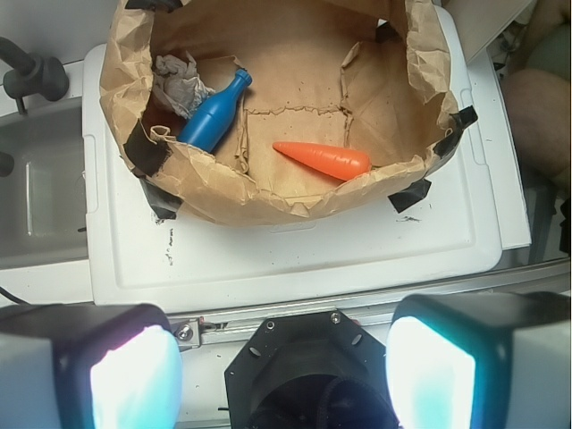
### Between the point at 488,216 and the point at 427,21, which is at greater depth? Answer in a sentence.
The more distant is the point at 488,216.

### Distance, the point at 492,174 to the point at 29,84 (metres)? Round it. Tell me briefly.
Approximately 0.50 meters.

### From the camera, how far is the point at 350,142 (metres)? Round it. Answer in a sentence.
The camera is 0.29 meters from the point at 350,142.

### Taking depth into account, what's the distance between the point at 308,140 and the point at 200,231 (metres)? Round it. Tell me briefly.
approx 0.14 meters

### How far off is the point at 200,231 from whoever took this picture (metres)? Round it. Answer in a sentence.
It's 0.29 meters away.

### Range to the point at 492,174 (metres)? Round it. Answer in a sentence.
Its depth is about 0.29 meters.

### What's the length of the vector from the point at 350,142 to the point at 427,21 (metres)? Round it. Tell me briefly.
About 0.12 meters apart.

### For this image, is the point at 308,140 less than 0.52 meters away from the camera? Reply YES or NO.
YES.

